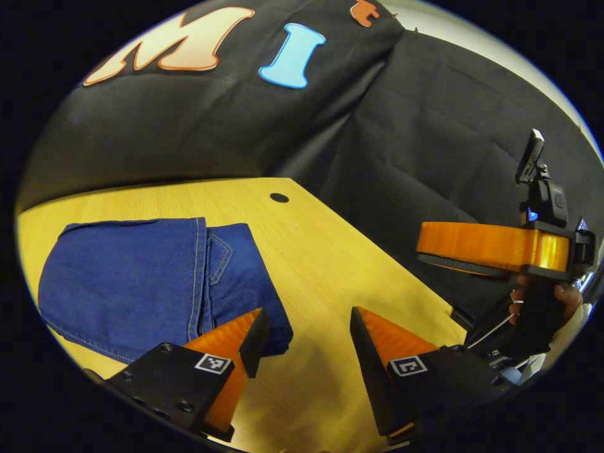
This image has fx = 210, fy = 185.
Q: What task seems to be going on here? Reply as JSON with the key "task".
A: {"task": "folding a pair of jeans"}
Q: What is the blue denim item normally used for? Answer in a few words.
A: Wearing on the legs
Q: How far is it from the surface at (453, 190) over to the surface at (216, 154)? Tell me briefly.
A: ~71.6 cm
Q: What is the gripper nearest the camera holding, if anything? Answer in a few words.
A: Nothing, it's open and empty
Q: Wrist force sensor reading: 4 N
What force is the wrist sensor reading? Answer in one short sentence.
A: The wrist force sensor reads 4 N.
